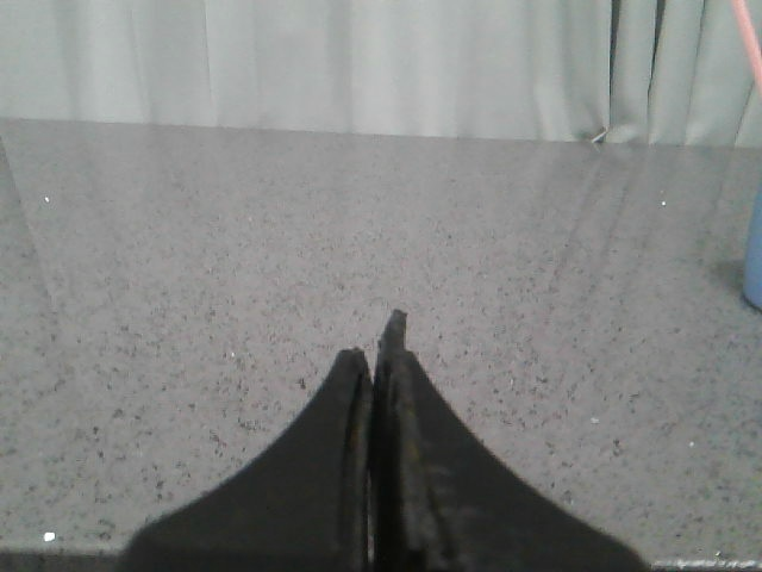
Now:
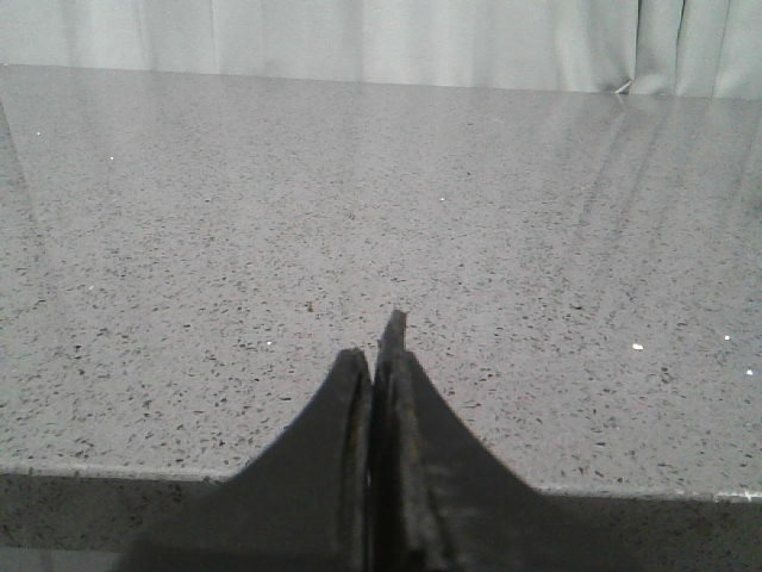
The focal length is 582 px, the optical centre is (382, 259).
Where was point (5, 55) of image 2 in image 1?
[9, 108]
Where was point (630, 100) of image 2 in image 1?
[605, 149]
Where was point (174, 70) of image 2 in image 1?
[173, 122]
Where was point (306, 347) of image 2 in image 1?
hidden
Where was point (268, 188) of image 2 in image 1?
[264, 253]
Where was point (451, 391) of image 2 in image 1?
hidden
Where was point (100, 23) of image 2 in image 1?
[102, 79]
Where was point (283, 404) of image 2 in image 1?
hidden
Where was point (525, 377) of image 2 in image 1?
hidden
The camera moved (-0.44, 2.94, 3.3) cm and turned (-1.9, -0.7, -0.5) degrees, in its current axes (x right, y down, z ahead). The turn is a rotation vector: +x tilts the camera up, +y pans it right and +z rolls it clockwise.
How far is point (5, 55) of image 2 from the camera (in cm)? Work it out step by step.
Match in image 1: (9, 108)
Lens distortion: small
With the camera's turn undone = (9, 108) rotated by (1.9, 0.7, 0.5) degrees = (17, 85)
Disparity in y = 85 − 55 = 30 px
Pixels from centre = 85 − 259 = -174 px
Depth = (focal length × move down − pixels from centre × move ahead) / disparity = (582 × 2.94 − (-174) × 3.3) / 30 = (1711.08 − (-574.2)) / 30 = 2285.28 / 30 = 76.2 cm
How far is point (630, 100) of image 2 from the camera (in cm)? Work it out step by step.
Match in image 1: (605, 149)
Lens distortion: small
With the camera's turn undone = (605, 149) rotated by (1.9, 0.7, 0.5) degrees = (616, 130)
Disparity in y = 130 − 100 = 30 px
Pixels from centre = 130 − 259 = -129 px
Depth = (focal length × move down − pixels from centre × move ahead) / disparity = (582 × 2.94 − (-129) × 3.3) / 30 = (1711.08 − (-425.7)) / 30 = 2136.78 / 30 = 71.2 cm
